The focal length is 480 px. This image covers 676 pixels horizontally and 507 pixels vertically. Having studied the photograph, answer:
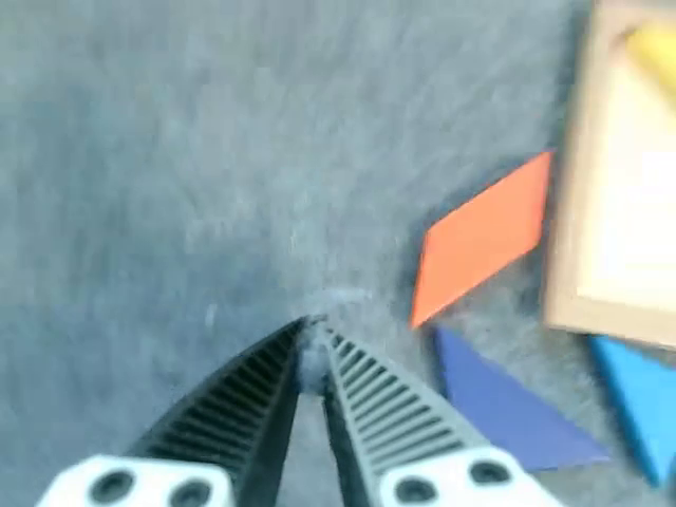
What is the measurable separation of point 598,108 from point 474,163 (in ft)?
0.148

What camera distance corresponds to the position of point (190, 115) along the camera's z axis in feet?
0.635

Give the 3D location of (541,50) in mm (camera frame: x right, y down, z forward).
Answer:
(78, -78, 183)

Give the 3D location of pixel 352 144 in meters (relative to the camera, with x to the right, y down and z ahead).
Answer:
(0.006, -0.042, 0.184)

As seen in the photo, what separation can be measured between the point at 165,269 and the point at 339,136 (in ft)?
0.276

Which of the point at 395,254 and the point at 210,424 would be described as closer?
the point at 210,424

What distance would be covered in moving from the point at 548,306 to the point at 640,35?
0.347 ft

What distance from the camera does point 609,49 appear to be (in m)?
0.172

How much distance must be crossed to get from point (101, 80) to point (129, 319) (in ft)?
0.335

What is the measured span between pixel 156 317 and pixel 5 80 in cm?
12.9

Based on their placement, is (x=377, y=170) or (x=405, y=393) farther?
(x=377, y=170)

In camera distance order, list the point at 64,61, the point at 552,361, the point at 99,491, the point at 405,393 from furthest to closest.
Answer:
the point at 64,61 → the point at 552,361 → the point at 405,393 → the point at 99,491

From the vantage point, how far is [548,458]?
0.479 ft

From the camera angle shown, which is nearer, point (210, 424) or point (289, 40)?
point (210, 424)

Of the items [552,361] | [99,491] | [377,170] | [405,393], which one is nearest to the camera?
[99,491]

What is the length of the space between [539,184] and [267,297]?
10.4cm

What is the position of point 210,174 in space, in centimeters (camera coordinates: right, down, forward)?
(-5.0, -3.1, 18.8)

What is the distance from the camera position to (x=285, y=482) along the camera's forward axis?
162 mm

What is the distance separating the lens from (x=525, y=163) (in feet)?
0.574

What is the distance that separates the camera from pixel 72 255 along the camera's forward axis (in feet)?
0.614

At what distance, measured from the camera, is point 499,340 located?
16.4 centimetres

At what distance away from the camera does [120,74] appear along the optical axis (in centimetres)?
20.1

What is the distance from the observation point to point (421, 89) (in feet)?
0.607
